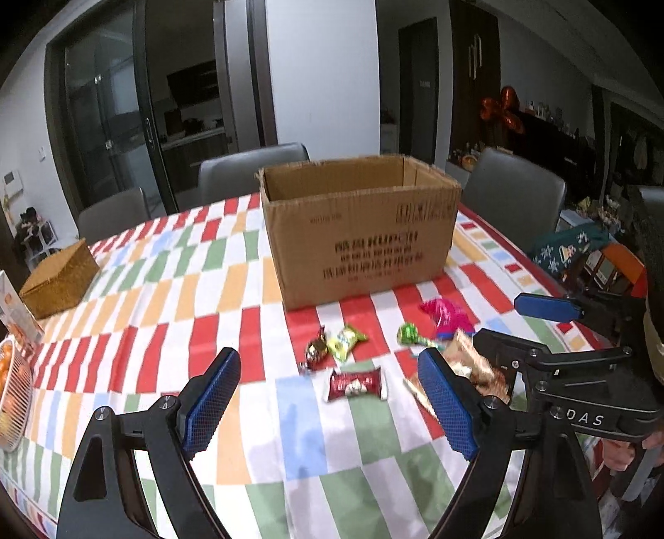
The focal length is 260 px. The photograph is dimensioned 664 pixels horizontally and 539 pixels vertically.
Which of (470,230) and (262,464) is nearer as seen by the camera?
(262,464)

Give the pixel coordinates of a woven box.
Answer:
(58,278)

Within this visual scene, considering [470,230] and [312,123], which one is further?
[312,123]

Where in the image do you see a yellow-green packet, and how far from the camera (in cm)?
(345, 342), 27.7 cm

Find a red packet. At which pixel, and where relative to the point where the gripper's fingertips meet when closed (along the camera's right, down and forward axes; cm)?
[357, 384], offset (2.8, 6.4, 10.0)

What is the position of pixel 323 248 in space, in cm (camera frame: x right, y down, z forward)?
(-0.6, -3.6, 27.6)

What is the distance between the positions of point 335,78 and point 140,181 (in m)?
1.36

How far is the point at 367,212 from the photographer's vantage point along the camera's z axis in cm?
25.7

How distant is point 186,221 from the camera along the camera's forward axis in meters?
0.59

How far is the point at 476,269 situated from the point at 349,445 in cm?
33.7

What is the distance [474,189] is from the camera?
2.607ft

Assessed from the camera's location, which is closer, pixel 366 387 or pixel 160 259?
pixel 366 387

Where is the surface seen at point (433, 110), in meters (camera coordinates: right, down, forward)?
(1.256, -2.057, 2.357)

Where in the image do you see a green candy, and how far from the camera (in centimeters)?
[413, 335], 27.1 centimeters

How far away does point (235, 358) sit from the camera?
4.28 inches

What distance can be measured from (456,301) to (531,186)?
644 mm

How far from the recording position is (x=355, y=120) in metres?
1.24

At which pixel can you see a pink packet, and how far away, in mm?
[446, 313], 273 mm

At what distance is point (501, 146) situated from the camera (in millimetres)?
2066

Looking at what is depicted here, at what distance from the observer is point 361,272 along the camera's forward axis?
31.3 centimetres

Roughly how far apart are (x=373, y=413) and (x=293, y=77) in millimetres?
1454

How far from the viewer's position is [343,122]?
123.6 cm

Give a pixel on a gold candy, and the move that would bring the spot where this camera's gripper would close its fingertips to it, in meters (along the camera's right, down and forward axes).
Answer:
[316,350], offset (-0.012, 0.038, 0.134)
